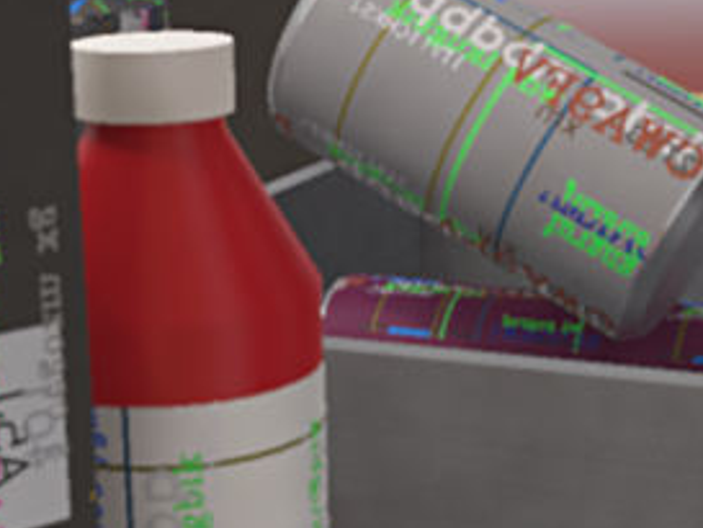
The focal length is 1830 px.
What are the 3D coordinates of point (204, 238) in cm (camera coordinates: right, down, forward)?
(-2.6, -0.5, 32.6)

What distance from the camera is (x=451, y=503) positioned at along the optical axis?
41.2cm

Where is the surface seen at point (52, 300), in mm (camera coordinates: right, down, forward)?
(-46, 5, 277)

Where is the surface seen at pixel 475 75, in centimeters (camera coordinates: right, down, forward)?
(3.2, -4.9, 48.0)

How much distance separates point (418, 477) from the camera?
1.359 feet

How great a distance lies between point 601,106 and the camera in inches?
18.63

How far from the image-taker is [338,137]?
19.71 inches

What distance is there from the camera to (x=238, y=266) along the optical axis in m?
0.327

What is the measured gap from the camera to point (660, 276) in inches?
18.41

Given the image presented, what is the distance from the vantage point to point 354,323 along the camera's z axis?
0.542 metres

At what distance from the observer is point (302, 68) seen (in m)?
0.496

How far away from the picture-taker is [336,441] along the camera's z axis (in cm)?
42.1
